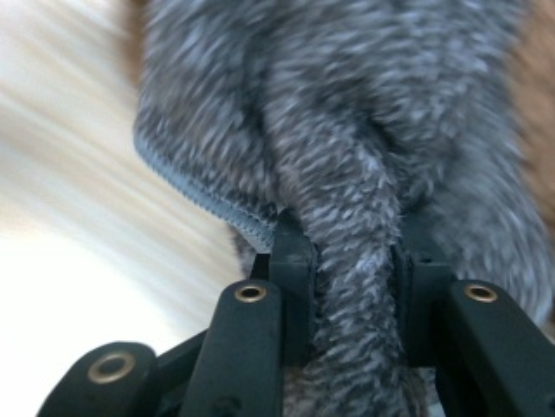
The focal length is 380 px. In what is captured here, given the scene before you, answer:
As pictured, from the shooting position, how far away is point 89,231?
16.6cm

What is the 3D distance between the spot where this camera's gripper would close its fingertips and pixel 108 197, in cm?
11.1

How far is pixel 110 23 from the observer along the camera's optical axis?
0.205 meters

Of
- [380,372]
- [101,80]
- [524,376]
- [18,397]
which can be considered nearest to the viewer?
[524,376]

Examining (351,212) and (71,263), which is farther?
(71,263)

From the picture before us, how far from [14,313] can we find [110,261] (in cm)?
3.8

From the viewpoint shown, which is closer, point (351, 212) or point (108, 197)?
point (351, 212)

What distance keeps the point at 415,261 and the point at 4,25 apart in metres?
0.232

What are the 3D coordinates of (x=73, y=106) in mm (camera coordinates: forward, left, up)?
(186, 96, 48)

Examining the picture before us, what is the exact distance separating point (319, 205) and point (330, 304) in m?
0.022

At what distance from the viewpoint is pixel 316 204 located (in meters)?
0.086

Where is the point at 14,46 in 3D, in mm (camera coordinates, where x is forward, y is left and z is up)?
(197, 129, 80)

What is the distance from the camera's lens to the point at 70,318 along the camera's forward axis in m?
0.153

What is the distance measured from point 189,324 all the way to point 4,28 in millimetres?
176

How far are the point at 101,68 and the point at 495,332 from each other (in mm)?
205

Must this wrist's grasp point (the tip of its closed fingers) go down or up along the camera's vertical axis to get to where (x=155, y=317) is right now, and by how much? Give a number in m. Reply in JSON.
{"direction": "down", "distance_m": 0.035}

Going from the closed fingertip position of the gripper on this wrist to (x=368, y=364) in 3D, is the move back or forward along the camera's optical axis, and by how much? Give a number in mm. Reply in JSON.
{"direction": "back", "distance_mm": 35}

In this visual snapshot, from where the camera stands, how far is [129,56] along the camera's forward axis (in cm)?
19.9

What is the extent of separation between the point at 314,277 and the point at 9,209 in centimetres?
14.8

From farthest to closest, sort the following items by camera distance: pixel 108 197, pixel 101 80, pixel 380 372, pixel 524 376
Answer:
pixel 101 80, pixel 108 197, pixel 380 372, pixel 524 376

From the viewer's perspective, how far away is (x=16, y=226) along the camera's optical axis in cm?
16.5

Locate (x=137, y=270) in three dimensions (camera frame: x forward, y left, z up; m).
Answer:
(0.161, 0.057, -0.026)

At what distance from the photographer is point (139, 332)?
5.97 inches

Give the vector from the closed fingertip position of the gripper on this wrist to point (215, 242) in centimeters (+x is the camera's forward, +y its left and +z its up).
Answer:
(5.5, 4.5, -0.6)

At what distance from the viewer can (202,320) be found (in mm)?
154

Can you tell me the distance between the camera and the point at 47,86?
0.622 feet

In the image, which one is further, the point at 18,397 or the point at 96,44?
the point at 96,44
